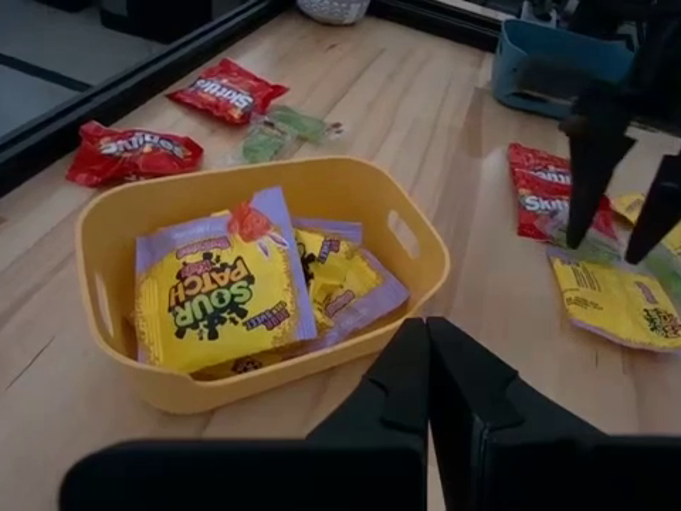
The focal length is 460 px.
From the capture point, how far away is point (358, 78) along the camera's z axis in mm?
465

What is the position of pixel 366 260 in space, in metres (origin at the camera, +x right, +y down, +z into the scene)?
(0.014, 0.003, 0.246)

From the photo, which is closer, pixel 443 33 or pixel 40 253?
pixel 40 253

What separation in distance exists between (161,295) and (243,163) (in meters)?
0.155

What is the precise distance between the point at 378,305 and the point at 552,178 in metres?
0.217

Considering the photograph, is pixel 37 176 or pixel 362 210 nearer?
pixel 362 210

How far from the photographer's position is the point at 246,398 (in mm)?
217

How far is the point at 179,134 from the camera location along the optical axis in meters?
0.356

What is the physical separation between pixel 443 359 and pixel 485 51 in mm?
591

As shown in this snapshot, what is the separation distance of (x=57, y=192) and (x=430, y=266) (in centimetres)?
23.3

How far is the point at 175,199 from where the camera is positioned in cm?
23.1

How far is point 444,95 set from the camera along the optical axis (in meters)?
0.469

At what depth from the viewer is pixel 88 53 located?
81.79 inches

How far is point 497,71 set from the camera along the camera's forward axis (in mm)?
475

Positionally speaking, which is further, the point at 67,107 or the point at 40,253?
the point at 67,107

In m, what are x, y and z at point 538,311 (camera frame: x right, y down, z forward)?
(0.125, 0.035, 0.280)

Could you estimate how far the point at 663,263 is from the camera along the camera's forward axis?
1.055 feet

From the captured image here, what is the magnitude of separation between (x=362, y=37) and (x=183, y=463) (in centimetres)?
57.7

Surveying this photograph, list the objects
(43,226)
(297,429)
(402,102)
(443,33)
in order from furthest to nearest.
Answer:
(443,33) > (402,102) > (43,226) > (297,429)

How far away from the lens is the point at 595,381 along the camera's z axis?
0.248 metres

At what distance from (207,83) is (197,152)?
0.287 ft

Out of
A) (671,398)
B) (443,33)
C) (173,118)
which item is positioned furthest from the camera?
(443,33)

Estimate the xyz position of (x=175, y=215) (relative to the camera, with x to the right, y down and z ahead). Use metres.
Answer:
(-0.082, -0.020, 0.235)
